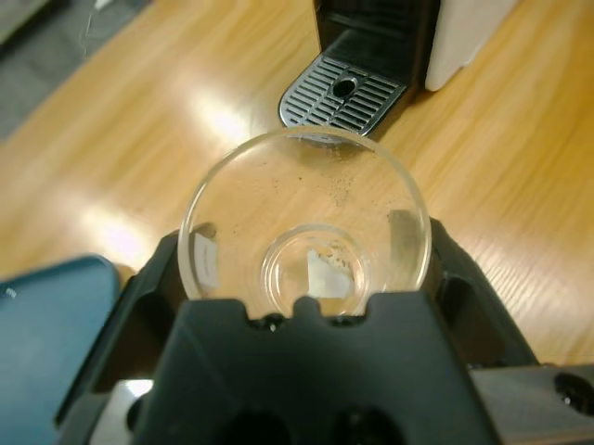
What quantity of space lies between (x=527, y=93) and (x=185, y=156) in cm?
29.0

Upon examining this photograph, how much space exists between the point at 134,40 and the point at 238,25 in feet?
0.509

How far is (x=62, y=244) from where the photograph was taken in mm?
258

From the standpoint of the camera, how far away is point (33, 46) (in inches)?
86.51

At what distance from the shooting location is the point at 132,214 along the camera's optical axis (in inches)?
9.89

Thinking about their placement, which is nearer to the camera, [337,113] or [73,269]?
[337,113]

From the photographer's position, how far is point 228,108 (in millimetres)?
272

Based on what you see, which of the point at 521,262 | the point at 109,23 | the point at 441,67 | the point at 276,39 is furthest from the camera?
the point at 109,23

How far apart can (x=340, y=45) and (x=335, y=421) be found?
0.812 ft

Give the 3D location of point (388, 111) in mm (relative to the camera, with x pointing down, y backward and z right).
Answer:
(-92, -197, 61)

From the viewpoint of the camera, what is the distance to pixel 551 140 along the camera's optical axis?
189 mm

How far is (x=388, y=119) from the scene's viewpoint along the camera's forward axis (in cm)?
20.5

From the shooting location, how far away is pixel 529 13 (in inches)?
9.17

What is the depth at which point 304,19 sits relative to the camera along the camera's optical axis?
0.965 ft

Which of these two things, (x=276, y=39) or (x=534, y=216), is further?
(x=276, y=39)

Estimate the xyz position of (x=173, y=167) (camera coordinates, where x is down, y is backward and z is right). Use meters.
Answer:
(-0.069, -0.260, -0.123)

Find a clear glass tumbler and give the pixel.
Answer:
[306, 223]

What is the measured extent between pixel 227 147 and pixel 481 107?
0.693 ft
